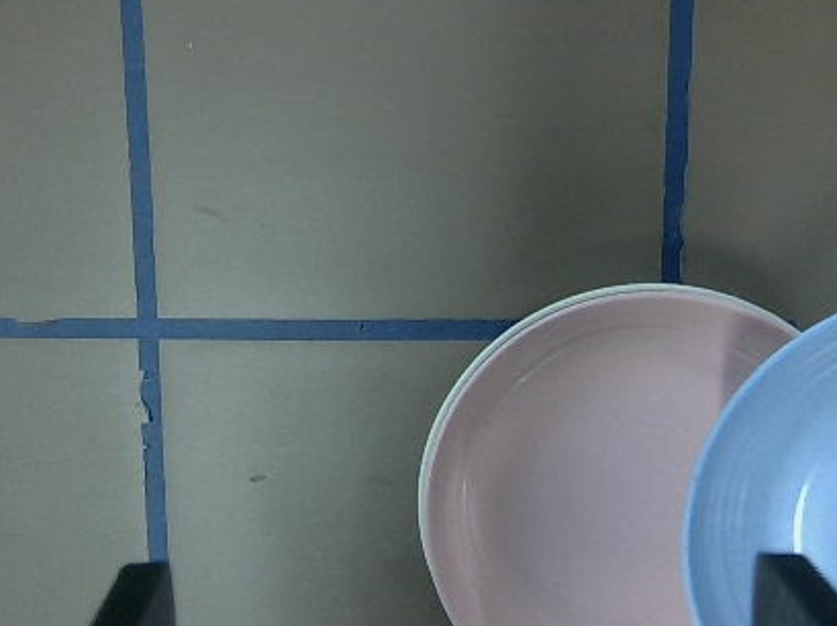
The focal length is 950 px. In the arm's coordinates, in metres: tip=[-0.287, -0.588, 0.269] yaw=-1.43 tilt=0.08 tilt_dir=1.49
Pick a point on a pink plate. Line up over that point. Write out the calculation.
Pink plate: pixel (570, 435)
Spot straight below the gripper: (460, 305)
Error right in the image ~ 0.048 m
Error up in the image ~ -0.059 m
Image right, in the arm's axes = (cos(yaw), sin(yaw)) = (cos(-1.43), sin(-1.43)) = (0.140, -0.990)
Image up, in the arm's axes = (-sin(yaw), cos(yaw)) = (0.990, 0.140)
Move = error right * image right + error up * image up = 0.048 * (0.140, -0.990) + (-0.059) * (0.990, 0.140) = (-0.052, -0.056) m
Goal = tip + move = (-0.287, -0.588) + (-0.052, -0.056) = (-0.339, -0.644) m
Length of the move = sqrt((-0.052)**2 + (-0.056)**2) = 0.076 m
Lined up to begin with (within 0.02 m)? 0.076 >= 0.02, so no
